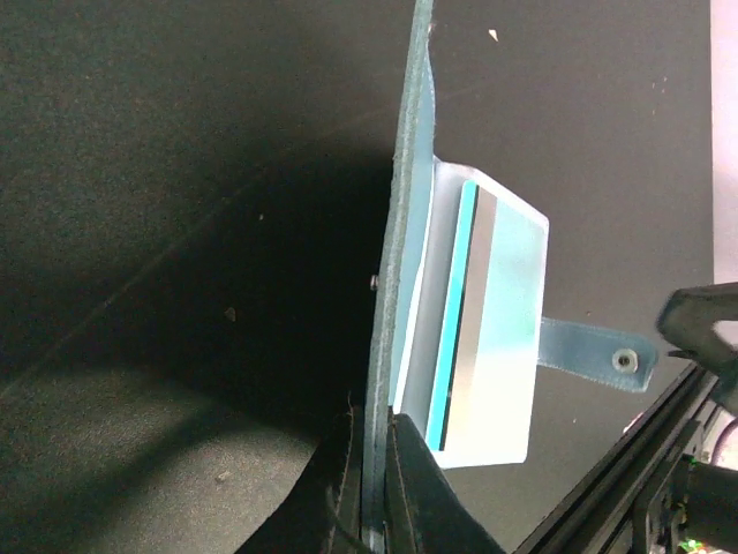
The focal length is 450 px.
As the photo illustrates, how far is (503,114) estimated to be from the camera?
0.623 ft

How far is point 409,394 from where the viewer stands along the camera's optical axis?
0.132 meters

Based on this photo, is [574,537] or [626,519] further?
[626,519]

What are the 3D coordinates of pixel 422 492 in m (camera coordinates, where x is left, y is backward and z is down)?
(-0.007, -0.061, 0.028)

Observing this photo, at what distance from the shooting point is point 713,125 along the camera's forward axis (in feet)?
1.716

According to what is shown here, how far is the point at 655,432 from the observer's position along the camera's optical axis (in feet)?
1.216

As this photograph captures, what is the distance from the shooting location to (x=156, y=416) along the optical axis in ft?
0.304

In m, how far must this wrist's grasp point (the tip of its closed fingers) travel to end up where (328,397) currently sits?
0.031

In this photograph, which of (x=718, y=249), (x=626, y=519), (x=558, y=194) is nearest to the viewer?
(x=558, y=194)

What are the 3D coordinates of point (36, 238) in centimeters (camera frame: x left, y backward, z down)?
(5.8, -7.8, -0.7)

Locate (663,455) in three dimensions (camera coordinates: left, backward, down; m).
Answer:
(-0.243, -0.370, 0.144)

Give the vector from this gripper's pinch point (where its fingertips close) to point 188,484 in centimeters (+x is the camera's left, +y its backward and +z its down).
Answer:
(4.0, -0.2, 1.1)

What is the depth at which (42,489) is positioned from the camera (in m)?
0.079

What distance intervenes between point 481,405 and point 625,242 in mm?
219

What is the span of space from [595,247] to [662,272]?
6.03 inches

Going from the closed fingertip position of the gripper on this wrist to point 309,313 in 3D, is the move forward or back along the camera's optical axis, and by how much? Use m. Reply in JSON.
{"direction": "forward", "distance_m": 0.024}

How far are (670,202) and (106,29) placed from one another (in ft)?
1.432

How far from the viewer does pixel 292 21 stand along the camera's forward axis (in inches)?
4.54

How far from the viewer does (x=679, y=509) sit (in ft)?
1.159

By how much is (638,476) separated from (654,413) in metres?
0.063

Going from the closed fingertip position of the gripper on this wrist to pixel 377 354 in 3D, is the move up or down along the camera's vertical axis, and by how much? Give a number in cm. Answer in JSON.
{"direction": "up", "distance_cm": 2.0}

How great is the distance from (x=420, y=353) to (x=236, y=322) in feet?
0.182

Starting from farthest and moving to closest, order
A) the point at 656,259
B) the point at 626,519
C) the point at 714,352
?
the point at 656,259, the point at 626,519, the point at 714,352

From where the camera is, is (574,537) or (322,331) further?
(574,537)

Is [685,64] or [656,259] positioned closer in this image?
[656,259]

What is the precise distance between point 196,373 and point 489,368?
0.092m

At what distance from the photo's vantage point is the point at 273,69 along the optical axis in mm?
112
